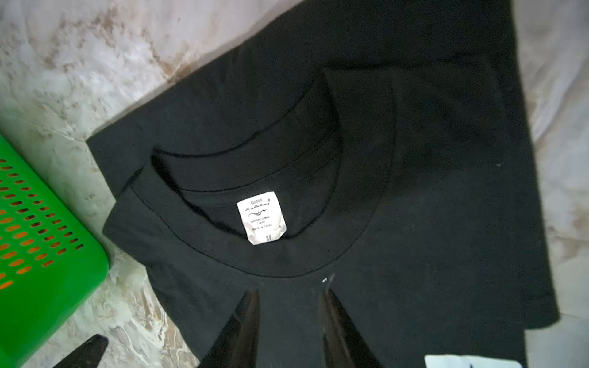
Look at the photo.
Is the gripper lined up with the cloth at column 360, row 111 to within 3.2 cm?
no

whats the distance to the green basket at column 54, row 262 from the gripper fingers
22.8 cm

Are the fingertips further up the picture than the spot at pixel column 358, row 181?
no

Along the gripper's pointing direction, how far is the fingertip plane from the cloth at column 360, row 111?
4.8 cm

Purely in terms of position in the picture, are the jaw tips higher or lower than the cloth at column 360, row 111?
lower

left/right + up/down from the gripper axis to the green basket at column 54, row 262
21.1 cm to the left, 5.3 cm down

